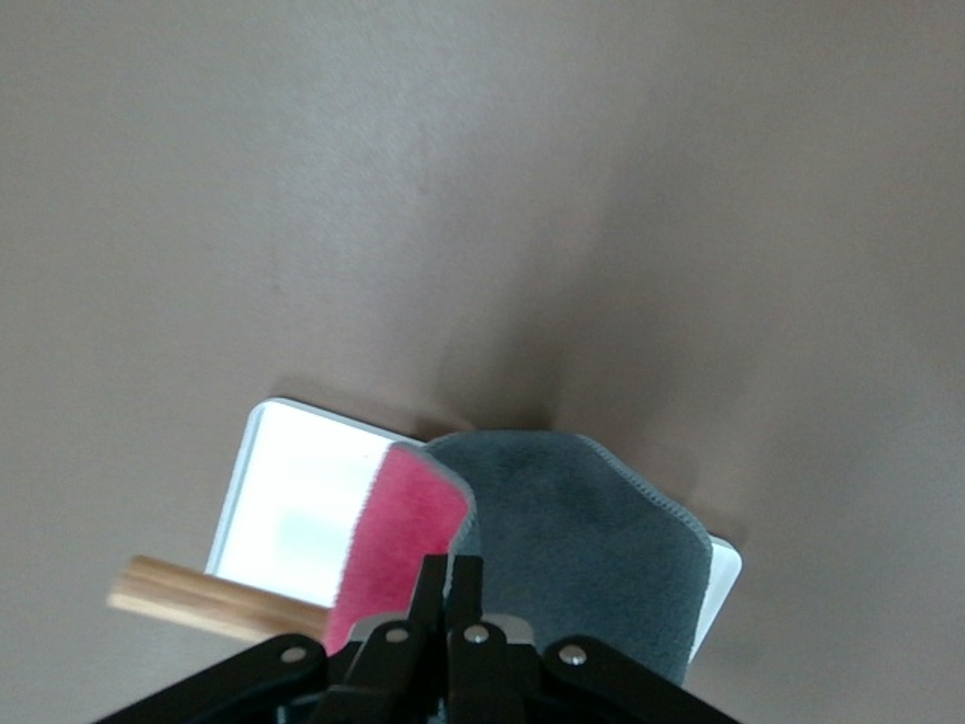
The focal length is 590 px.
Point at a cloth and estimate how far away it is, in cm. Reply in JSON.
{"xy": [588, 528], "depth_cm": 20.5}
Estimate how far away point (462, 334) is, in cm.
25.2
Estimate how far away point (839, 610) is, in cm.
29.7
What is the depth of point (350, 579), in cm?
17.2
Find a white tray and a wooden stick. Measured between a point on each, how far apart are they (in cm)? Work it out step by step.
White tray: at (303, 504), depth ≈ 26.3 cm
Wooden stick: at (198, 595), depth ≈ 16.8 cm
Gap across the image ≈ 0.4 cm
Depth gap = 26.3 - 16.8 = 9.5 cm
Straight-line distance = sqrt(gap across the image^2 + depth gap^2) = sqrt(0.4^2 + 9.5^2) = 9.5 cm
